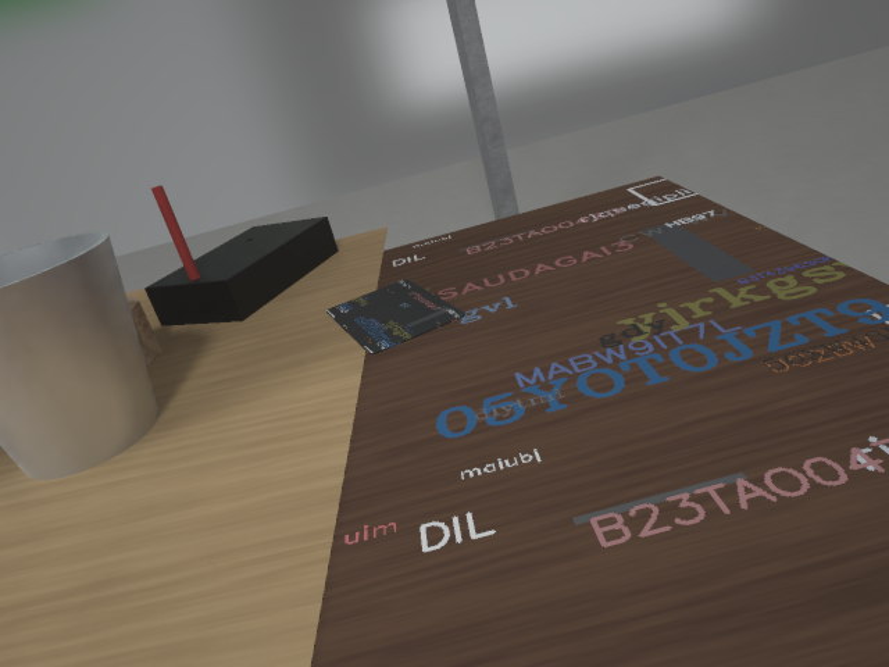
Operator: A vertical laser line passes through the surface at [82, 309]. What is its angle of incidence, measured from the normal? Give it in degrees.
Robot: roughly 82°
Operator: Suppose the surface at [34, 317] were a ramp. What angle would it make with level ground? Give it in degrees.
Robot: roughly 81°
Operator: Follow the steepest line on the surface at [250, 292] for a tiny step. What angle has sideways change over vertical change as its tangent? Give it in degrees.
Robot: roughly 0°
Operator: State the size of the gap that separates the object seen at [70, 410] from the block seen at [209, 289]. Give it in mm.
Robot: roughly 89 millimetres
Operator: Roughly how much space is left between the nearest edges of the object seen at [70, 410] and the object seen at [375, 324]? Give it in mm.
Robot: roughly 100 millimetres
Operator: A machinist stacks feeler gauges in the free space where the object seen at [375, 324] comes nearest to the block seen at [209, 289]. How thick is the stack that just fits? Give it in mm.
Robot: roughly 60 millimetres
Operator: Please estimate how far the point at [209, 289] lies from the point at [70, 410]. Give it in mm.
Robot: roughly 155 millimetres
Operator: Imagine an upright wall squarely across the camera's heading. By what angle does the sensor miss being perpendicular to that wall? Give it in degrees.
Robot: roughly 66°
